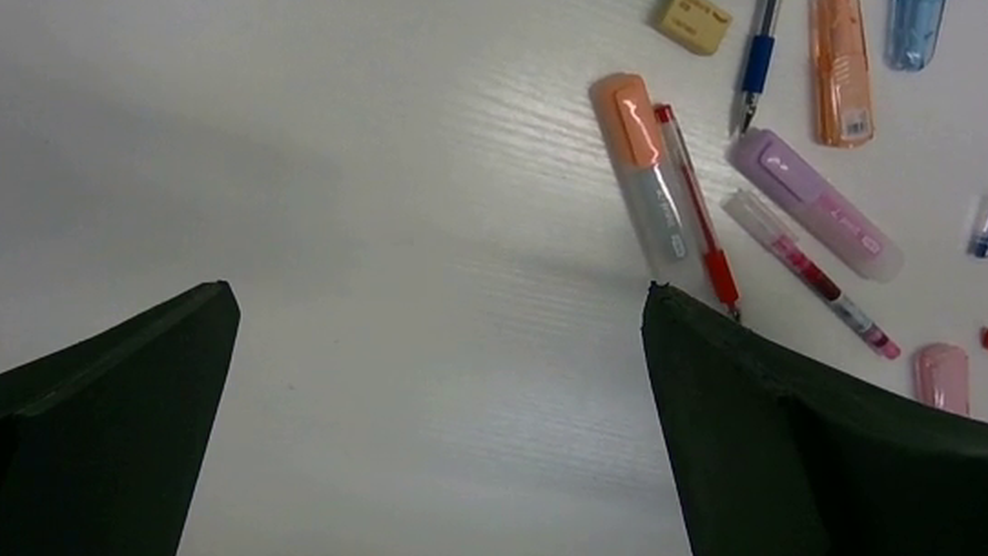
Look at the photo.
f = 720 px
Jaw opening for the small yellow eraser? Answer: 3.3 centimeters
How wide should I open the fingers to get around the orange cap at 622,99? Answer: 2.7 centimeters
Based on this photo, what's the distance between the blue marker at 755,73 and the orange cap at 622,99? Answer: 7.6 centimeters
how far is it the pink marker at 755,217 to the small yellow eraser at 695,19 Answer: 11.3 centimeters
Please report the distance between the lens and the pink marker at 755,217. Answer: 38.4 centimeters
